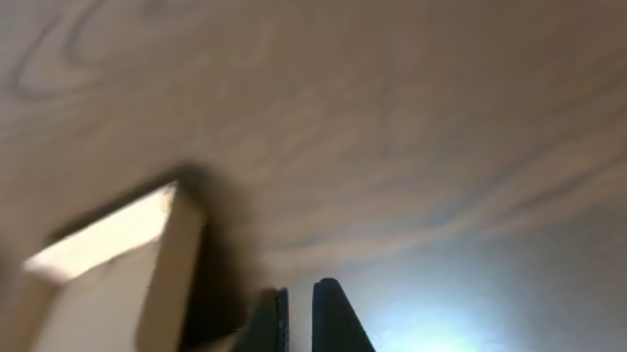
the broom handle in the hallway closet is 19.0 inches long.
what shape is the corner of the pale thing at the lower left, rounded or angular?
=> angular
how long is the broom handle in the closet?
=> 19.0 inches
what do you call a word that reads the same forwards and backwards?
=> a palindrome
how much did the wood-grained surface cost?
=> can't tell from the photo
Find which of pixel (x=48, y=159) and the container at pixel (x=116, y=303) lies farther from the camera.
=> Pixel (x=48, y=159)
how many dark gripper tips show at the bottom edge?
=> there are two dark tips at the bottom.
